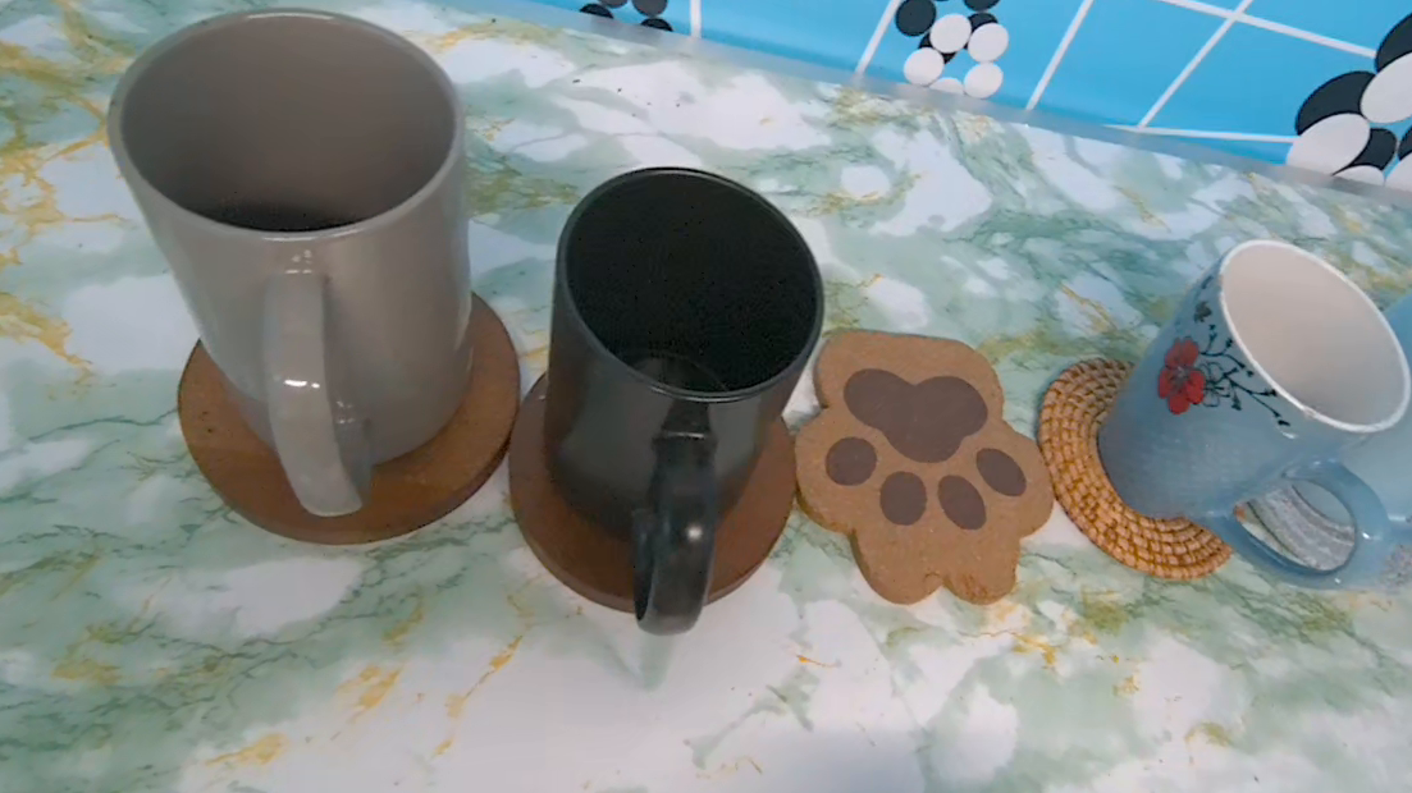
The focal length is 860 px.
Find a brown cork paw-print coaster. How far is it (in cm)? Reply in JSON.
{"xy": [917, 467], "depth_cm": 36.7}
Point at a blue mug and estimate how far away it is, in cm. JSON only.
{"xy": [1266, 381], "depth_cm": 30.1}
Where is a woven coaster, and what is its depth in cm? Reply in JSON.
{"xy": [1164, 546], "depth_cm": 38.4}
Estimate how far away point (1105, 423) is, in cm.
39.4
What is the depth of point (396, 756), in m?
0.264
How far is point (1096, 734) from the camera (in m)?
0.333
